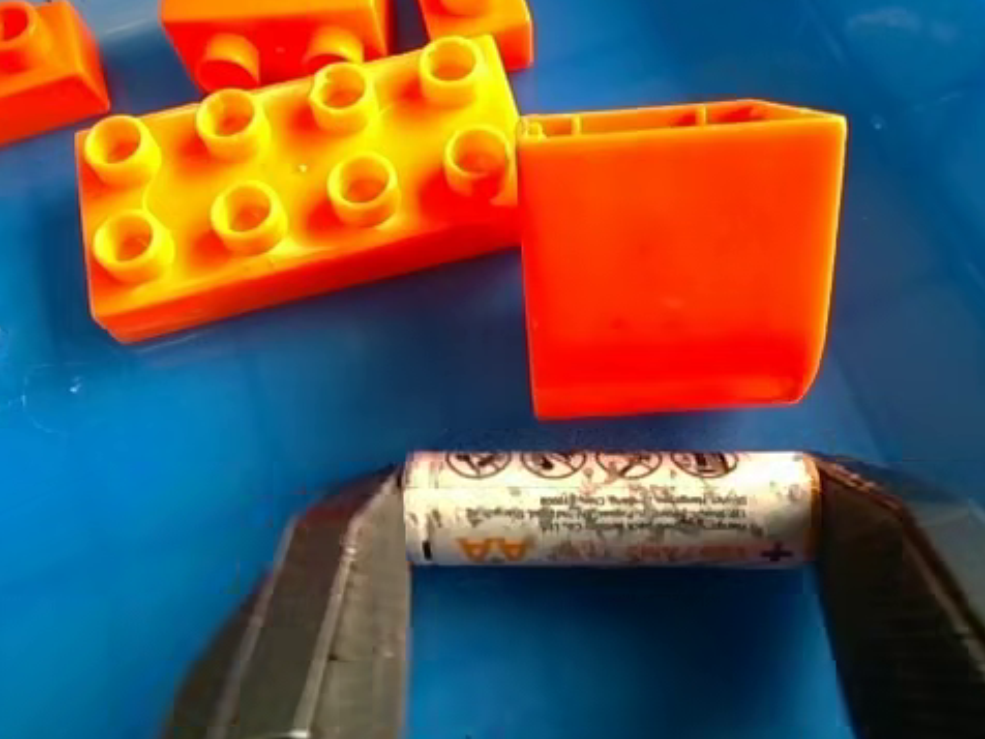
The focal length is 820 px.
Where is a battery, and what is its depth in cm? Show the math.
Position in the image: (609, 508)
Endpoints: (404, 509), (814, 509)
Size in the image = 814 - 404 = 410 px
Physical size ≈ 4.6 cm
Distance from the camera = focal length · physical size / size in the image = 820 · 4.6 / 410 = 9.2 cm
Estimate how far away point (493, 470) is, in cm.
9.4
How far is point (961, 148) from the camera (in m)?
0.108
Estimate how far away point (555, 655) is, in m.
0.095
